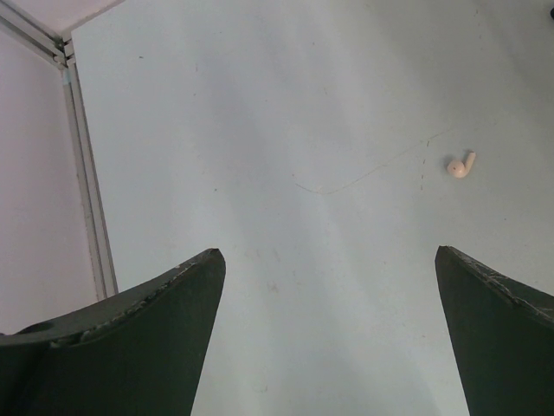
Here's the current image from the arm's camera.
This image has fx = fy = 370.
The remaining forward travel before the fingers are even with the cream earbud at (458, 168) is 16.9 centimeters.
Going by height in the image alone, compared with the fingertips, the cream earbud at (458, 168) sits higher.
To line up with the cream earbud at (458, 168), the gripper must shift right.
